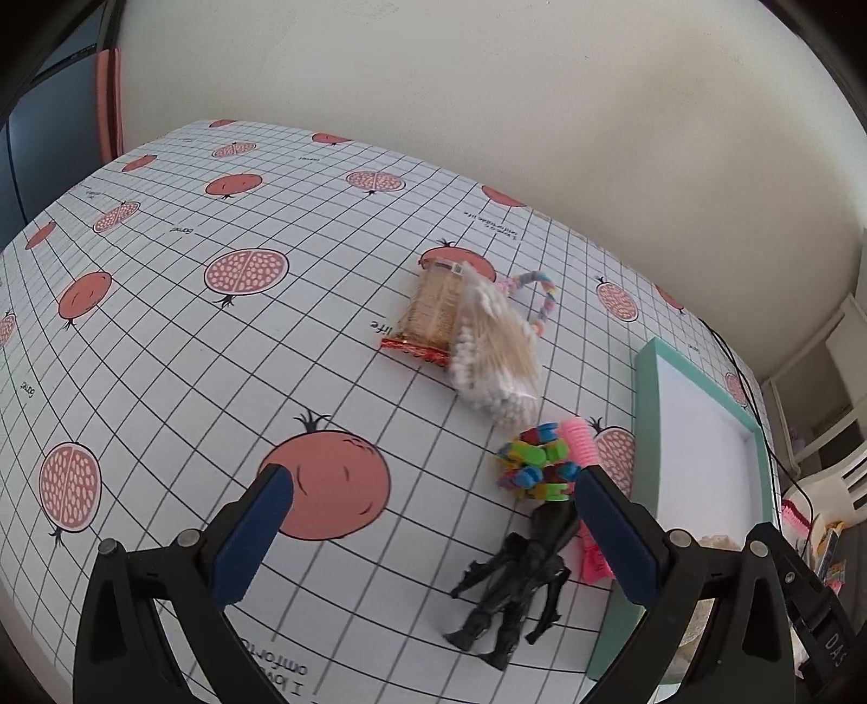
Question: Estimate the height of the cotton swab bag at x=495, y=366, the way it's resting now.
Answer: 4.9 cm.

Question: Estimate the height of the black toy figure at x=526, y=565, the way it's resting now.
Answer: 2.8 cm.

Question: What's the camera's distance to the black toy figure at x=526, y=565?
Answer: 13.8 cm.

